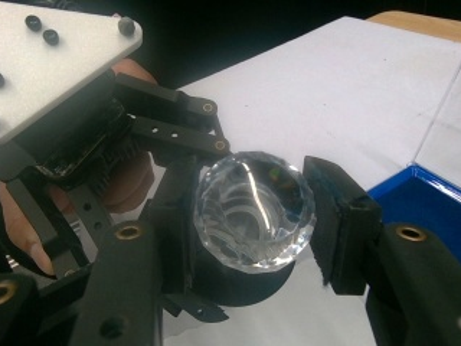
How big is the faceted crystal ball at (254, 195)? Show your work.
Physical size ≈ 3.4 cm
Endpoints: (254, 152), (254, 273)
Apparent size = 273 - 152 = 121 px
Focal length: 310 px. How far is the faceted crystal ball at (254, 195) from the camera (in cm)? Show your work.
Depth = focal length * physical size / apparent size = 310 * 3.4 / 121 = 8.7 cm
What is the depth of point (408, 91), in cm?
33.8
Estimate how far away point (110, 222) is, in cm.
14.0
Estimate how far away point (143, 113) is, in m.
0.161
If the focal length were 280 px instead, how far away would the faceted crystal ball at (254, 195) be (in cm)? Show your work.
Depth = focal length * physical size / apparent size = 280 * 3.4 / 121 = 7.9 cm
